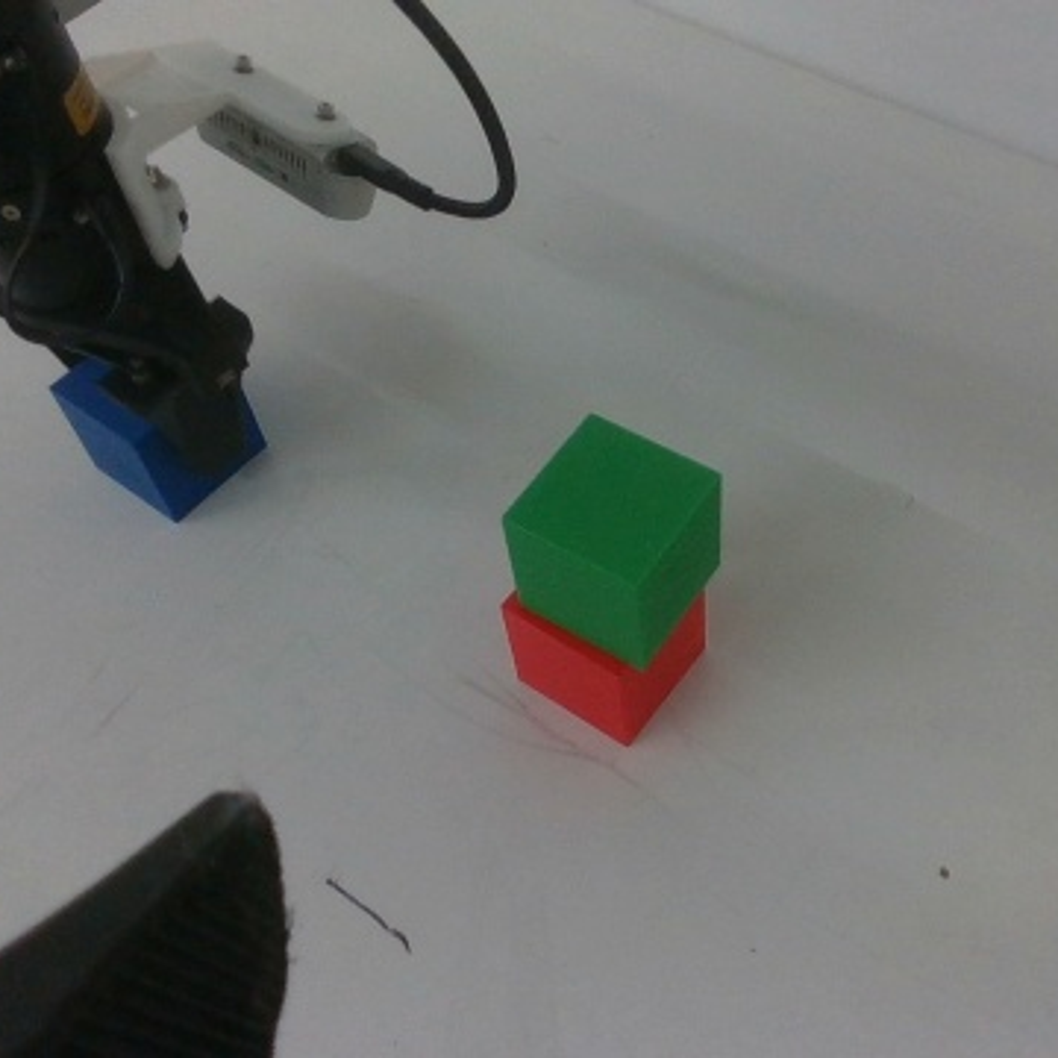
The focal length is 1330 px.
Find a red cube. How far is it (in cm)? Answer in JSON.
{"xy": [601, 662], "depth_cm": 44.4}
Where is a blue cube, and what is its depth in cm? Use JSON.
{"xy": [142, 445], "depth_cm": 51.1}
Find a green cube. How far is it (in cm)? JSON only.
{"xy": [612, 527], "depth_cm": 40.5}
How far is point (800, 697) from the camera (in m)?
0.48
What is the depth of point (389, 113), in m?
0.68
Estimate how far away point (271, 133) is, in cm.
46.2
